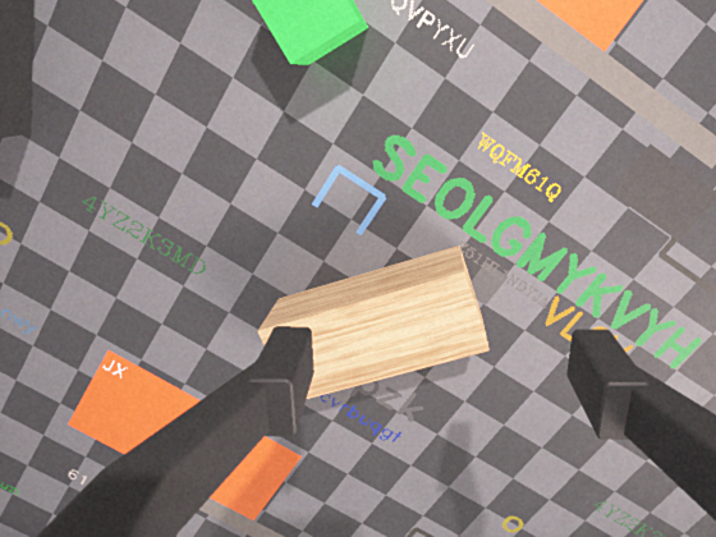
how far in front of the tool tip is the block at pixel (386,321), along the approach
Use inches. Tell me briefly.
Close to 3.4 inches.
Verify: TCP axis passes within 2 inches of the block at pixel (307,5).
no
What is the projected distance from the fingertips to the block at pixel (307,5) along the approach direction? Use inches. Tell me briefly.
Still 3.6 inches.
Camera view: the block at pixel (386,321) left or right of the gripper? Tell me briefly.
Looks like left.
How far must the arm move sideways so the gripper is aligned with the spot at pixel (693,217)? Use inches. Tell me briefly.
For the spot at pixel (693,217): 5.3 inches right.
